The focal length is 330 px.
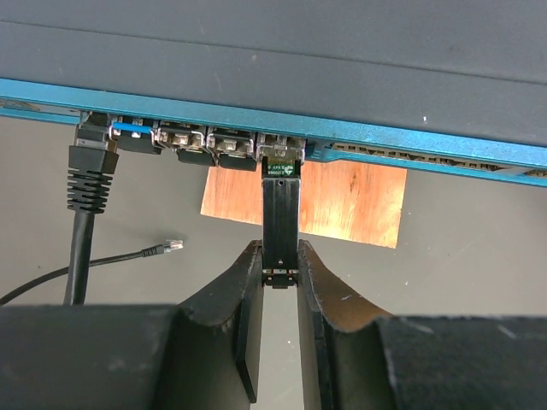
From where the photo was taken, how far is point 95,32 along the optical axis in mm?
90

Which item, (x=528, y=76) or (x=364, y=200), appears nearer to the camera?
(x=528, y=76)

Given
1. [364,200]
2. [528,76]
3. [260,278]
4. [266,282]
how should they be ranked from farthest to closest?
[364,200] → [266,282] → [260,278] → [528,76]

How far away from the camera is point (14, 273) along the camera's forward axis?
1.243ft

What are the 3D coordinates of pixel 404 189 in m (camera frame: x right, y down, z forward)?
(0.147, -0.019, 0.386)

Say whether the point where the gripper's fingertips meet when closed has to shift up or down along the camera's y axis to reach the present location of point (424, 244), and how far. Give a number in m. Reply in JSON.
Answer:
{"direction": "down", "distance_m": 0.026}

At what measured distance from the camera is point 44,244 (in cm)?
38.2

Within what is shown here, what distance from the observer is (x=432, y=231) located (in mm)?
384

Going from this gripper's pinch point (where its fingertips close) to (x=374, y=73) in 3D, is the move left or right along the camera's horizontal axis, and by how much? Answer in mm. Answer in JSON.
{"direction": "right", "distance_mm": 24}

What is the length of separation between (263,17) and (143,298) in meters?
0.360

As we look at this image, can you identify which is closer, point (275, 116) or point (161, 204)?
point (275, 116)

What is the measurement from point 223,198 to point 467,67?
0.314m

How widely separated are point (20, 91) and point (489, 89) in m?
0.124

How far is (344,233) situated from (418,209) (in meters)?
0.093

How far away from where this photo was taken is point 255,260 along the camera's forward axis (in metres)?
0.115

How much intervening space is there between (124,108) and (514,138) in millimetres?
102

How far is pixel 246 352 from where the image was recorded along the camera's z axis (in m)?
0.071

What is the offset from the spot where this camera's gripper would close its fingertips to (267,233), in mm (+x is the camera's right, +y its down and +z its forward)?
(-5, -8, -20)

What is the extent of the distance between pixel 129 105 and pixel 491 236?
417 mm

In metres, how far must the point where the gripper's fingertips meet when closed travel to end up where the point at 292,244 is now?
0.020

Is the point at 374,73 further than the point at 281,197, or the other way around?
the point at 281,197

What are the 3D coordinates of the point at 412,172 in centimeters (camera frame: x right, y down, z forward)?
(15.7, -3.8, 38.9)

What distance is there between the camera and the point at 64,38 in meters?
0.089

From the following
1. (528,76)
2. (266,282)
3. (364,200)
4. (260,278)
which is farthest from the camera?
(364,200)

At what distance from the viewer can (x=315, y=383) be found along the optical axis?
0.062 m

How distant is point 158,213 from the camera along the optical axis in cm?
38.4

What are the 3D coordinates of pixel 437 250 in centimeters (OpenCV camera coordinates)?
(18.3, 5.2, 38.2)
